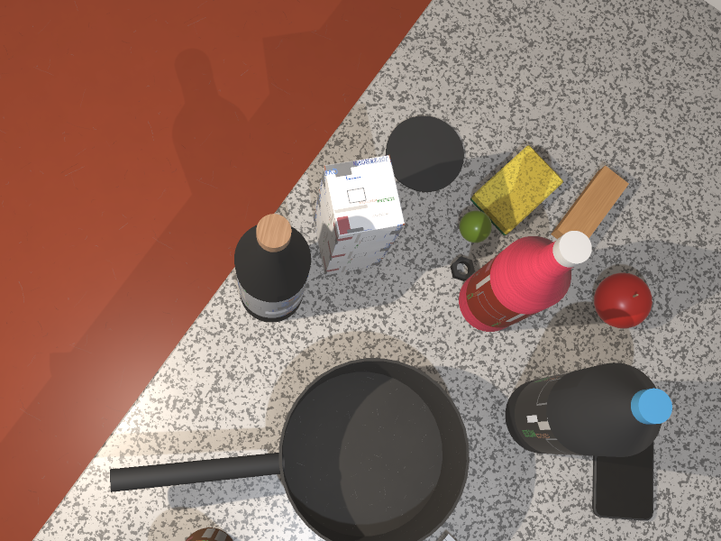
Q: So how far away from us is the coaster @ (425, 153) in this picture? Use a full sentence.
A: In this image, the depth of the coaster @ (425, 153) is roughly 1073 millimeters.
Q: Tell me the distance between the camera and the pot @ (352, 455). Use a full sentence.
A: The distance between the lens and the pot @ (352, 455) is 990 millimeters.
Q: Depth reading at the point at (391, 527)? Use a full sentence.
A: The point at (391, 527) has a depth from the camera of 978 millimeters.
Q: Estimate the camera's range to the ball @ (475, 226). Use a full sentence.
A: In this image, the depth of the ball @ (475, 226) is roughly 1024 millimeters.
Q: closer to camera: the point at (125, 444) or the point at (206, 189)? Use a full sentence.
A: Of the point at (125, 444) and the point at (206, 189), the lower depth value goes to the point at (125, 444).
